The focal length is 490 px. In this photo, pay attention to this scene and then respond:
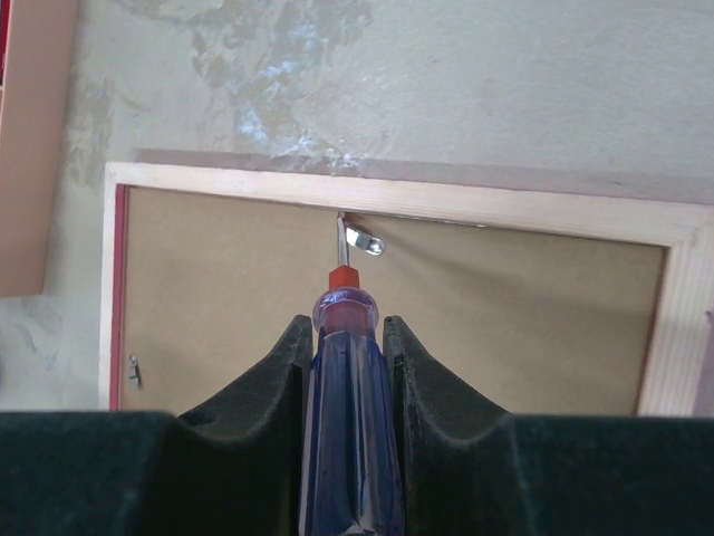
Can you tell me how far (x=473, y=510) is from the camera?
5.1 centimetres

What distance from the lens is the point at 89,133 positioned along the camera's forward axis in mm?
360

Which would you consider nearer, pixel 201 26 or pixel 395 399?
pixel 395 399

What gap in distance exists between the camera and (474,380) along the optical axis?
20.2cm

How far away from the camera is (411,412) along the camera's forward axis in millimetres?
81

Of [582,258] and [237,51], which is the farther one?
[237,51]

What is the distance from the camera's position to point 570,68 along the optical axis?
185 millimetres

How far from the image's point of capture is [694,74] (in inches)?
6.50

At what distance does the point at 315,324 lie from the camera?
14.7 centimetres

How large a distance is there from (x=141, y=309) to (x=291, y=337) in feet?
0.78

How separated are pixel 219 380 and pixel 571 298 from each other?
199mm

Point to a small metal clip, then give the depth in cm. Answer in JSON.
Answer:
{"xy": [363, 238], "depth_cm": 22.5}

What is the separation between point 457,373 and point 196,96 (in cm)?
22.4

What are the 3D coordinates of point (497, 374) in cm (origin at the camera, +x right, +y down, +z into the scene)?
(5.7, 4.4, 19.7)

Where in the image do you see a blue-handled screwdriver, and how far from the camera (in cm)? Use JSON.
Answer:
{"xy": [347, 390], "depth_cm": 11.5}

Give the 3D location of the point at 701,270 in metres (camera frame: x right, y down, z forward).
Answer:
(0.110, 0.001, 0.153)

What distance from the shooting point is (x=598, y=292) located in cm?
17.5

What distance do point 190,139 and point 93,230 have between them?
4.99 inches

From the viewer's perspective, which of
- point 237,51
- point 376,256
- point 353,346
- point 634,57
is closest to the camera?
point 353,346
